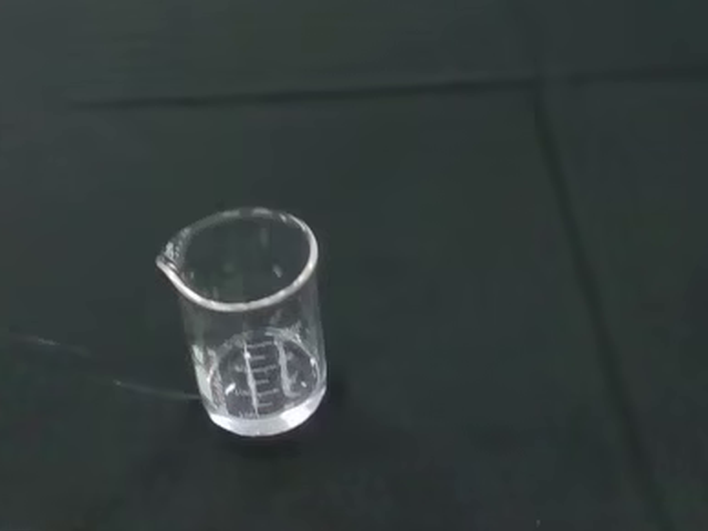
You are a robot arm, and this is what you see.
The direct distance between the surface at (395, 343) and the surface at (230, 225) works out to 12 cm.
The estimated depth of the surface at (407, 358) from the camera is 59 cm.
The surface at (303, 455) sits 55 cm from the camera.
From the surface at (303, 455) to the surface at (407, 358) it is 8 cm.
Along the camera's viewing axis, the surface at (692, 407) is 56 cm out.
